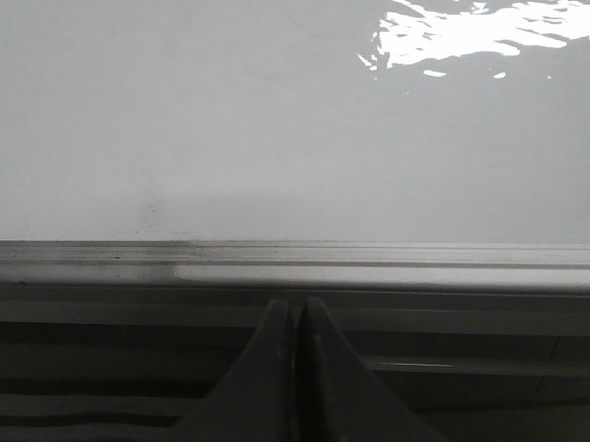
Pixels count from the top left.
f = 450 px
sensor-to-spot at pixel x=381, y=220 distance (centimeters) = 20.7
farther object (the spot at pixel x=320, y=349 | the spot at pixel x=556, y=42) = spot at pixel x=556, y=42
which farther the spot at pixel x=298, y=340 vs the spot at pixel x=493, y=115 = spot at pixel x=493, y=115
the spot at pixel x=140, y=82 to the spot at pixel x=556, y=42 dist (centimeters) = 19.9
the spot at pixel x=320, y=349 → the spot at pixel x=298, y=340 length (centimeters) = 1.7
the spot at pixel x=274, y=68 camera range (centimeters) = 22.5
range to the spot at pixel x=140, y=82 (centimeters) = 23.4
